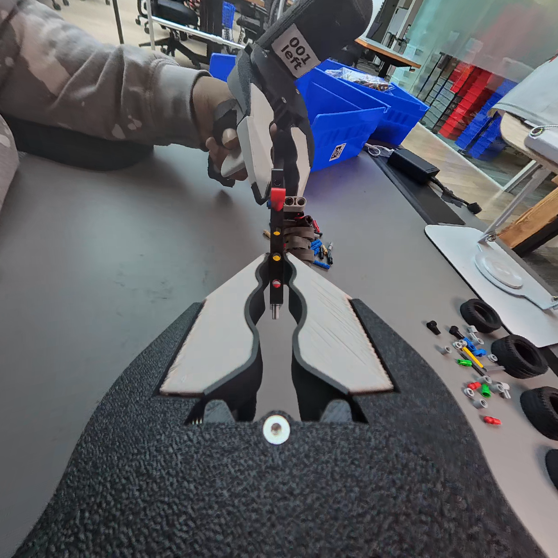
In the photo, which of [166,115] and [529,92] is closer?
[166,115]

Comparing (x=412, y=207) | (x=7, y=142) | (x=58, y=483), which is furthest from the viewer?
(x=412, y=207)

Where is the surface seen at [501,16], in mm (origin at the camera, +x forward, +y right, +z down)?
(3272, 3105, -3674)

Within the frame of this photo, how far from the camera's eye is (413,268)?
32.9cm

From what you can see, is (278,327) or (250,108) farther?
(278,327)

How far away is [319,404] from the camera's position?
72 mm

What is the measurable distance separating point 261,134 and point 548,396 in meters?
0.350

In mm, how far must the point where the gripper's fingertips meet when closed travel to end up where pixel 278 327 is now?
86

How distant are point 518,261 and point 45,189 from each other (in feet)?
2.315

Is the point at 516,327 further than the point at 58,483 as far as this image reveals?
Yes

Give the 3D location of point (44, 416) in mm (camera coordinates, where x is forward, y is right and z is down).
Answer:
(138, -138, 81)

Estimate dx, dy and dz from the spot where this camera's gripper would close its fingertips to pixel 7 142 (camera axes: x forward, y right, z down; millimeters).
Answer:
(56, -242, -107)

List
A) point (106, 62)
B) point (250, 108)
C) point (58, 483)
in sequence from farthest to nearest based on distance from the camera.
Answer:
point (106, 62), point (250, 108), point (58, 483)

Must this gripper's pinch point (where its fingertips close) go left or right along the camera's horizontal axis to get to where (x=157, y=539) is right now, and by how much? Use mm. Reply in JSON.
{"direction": "left", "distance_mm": 20}

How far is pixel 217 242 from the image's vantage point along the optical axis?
0.857 feet

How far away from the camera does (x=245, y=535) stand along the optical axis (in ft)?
0.126

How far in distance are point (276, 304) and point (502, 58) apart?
17.802ft

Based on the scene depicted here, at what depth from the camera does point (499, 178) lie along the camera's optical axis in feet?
11.260

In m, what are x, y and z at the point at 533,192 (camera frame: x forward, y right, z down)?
(3.234, 3.511, -1.195)

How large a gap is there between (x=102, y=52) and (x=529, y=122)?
507 millimetres

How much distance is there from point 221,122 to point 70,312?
0.203 metres

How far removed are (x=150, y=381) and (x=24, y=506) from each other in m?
0.133

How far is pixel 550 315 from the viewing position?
0.338 m

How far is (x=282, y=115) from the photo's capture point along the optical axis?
22.2 centimetres

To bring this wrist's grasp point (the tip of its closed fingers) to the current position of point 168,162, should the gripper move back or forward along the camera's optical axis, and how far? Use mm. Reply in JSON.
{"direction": "forward", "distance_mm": 179}

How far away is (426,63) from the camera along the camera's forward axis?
168.95 inches

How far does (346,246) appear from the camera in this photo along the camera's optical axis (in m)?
0.320
